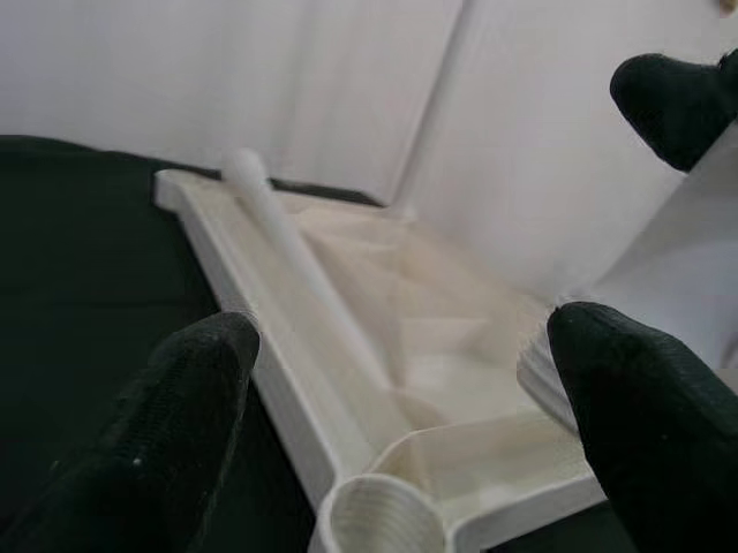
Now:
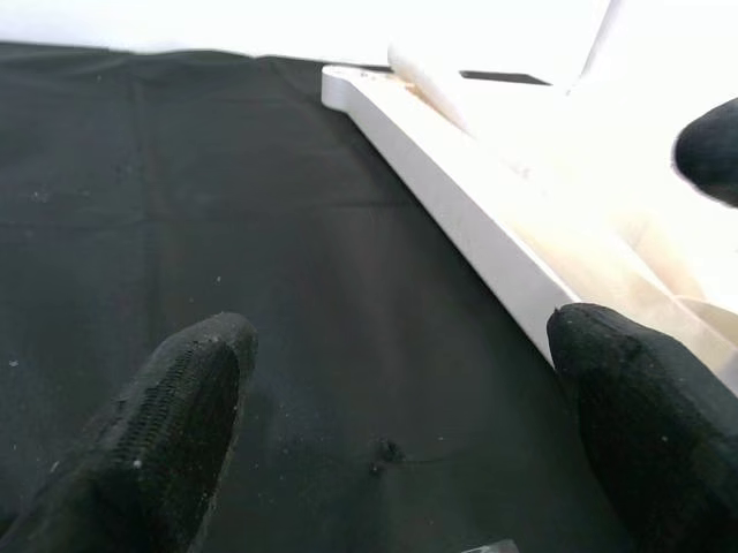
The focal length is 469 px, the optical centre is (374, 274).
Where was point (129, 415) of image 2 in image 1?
on the gripper
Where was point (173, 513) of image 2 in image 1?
on the gripper
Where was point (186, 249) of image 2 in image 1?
out of view
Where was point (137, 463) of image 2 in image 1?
on the gripper
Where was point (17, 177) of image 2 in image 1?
out of view
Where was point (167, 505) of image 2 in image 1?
on the gripper
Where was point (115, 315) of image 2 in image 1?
out of view
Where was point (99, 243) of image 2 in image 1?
out of view
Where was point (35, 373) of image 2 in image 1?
out of view
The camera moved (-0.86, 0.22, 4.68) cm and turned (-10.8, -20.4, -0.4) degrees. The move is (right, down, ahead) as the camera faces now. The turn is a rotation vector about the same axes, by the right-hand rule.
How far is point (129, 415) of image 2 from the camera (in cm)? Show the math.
Match in image 1: it moves with the camera, so can't triangulate
Depth by eye ≈ 6.2 cm
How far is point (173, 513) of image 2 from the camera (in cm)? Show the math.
Match in image 1: it moves with the camera, so can't triangulate
Depth by eye ≈ 6.3 cm
